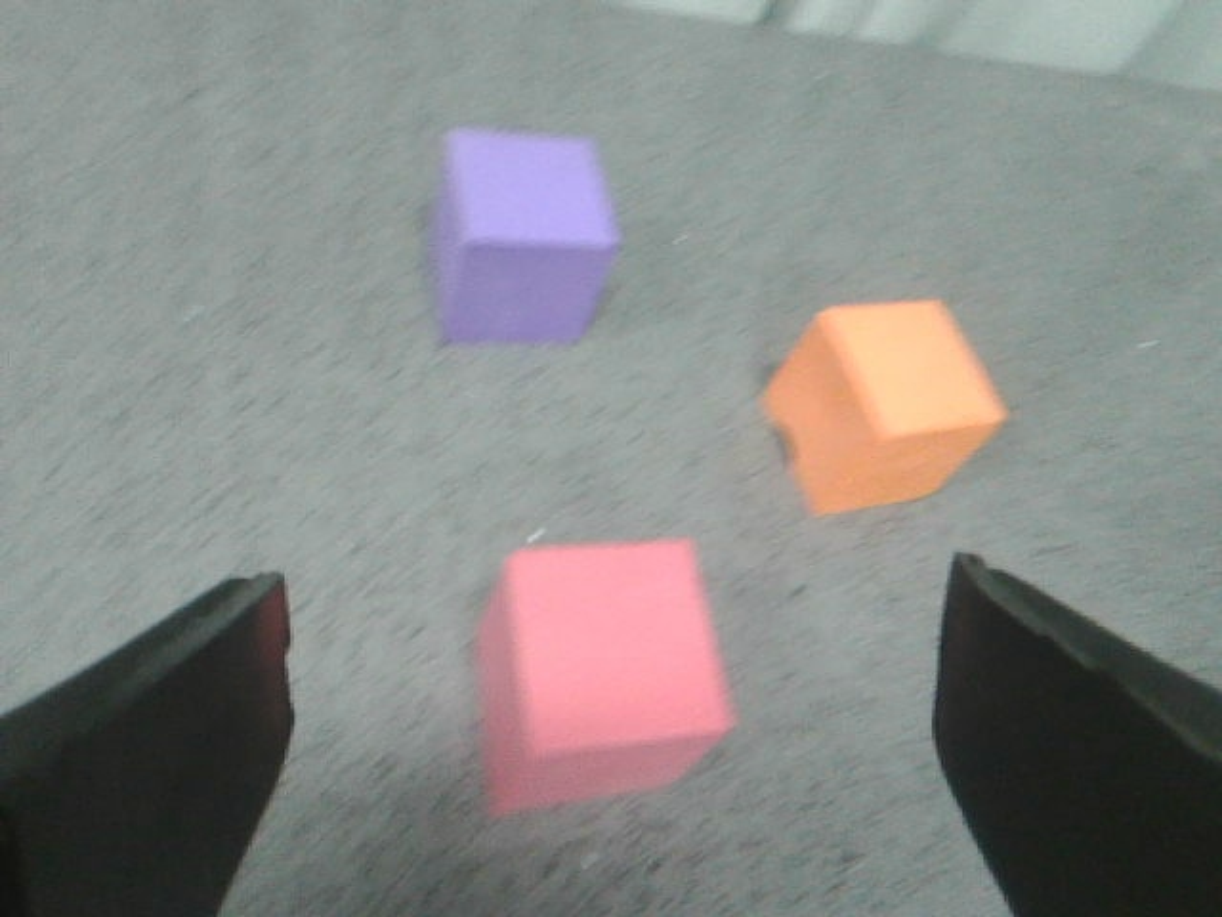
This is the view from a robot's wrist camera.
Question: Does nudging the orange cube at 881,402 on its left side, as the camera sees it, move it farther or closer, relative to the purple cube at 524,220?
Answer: Farther.

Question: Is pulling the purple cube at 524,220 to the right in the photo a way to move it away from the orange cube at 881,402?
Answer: No.

